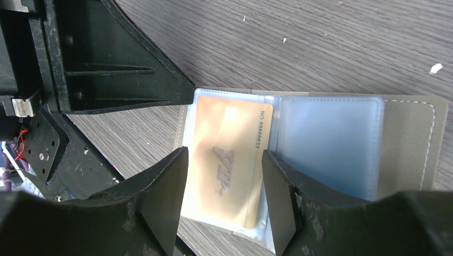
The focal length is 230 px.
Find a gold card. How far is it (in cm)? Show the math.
Location: (222, 193)
Endpoints: (217, 222), (235, 99)
Size in the image = √((235 - 217)² + (222 - 99)²) = 124 px
Real size ≈ 8.6 cm
Distance from the camera = focal length · real size / size in the image = 230 · 8.6 / 124 = 16.0 cm
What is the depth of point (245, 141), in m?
0.153
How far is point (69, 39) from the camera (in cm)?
11.8
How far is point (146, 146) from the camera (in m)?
0.208
